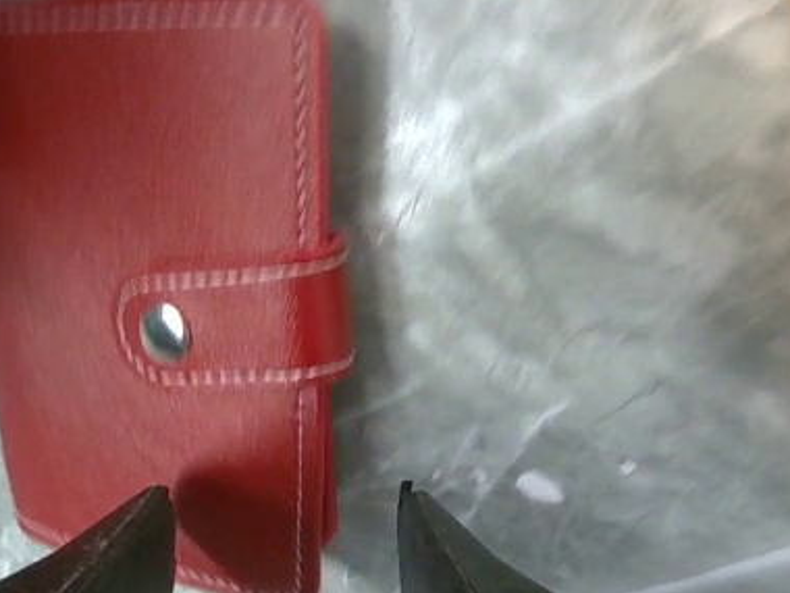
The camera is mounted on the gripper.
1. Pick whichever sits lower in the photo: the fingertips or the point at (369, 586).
the point at (369, 586)
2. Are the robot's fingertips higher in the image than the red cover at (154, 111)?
no
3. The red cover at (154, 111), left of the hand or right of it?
left
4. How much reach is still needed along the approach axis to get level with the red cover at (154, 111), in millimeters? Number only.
35
